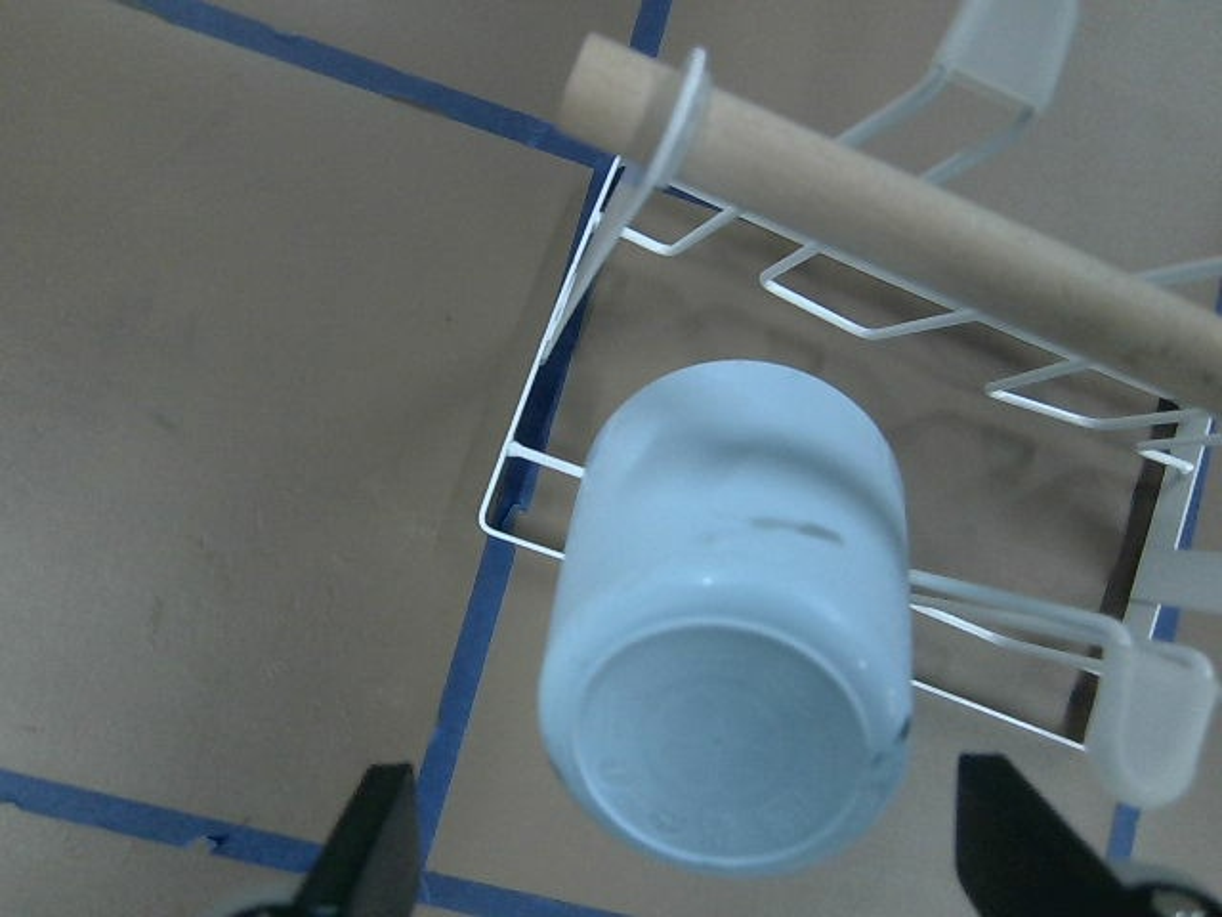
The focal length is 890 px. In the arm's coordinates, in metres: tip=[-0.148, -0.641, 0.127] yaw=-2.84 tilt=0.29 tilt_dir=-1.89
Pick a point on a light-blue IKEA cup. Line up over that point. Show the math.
Light-blue IKEA cup: pixel (736, 633)
Spot straight below the gripper: (680, 778)
Offset right in the image ≈ -0.001 m
Offset up in the image ≈ 0.028 m
Image right, in the arm's axes = (cos(yaw), sin(yaw)) = (cos(-2.84), sin(-2.84)) = (-0.955, -0.297)
Image up, in the arm's axes = (-sin(yaw), cos(yaw)) = (0.297, -0.955)
Move = offset right × image right + offset up × image up = -0.001 × (-0.955, -0.297) + 0.028 × (0.297, -0.955) = (0.009, -0.026) m
Target = tip + move = (-0.148, -0.641) + (0.009, -0.026) = (-0.139, -0.667) m
Distance to move = √(0.009² + (-0.026)²) = 0.028 m
Lined up to begin with (within 0.02 m)? 0.028 ≥ 0.02, so no
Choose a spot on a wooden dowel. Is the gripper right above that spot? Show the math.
Wooden dowel: pixel (919, 191)
Spot straight below the gripper: (680, 778)
Offset right in the image ≈ 0.022 m
Offset up in the image ≈ 0.087 m
Image right, in the arm's axes = (cos(yaw), sin(yaw)) = (cos(-2.84), sin(-2.84)) = (-0.955, -0.297)
Image up, in the arm's axes = (-sin(yaw), cos(yaw)) = (0.297, -0.955)
Move = offset right × image right + offset up × image up = 0.022 × (-0.955, -0.297) + 0.087 × (0.297, -0.955) = (0.005, -0.090) m
Target = tip + move = (-0.148, -0.641) + (0.005, -0.090) = (-0.143, -0.731) m
Distance to move = √(0.005² + (-0.090)²) = 0.090 m
Lined up (within 0.02 m)? 0.090 ≥ 0.02, so no
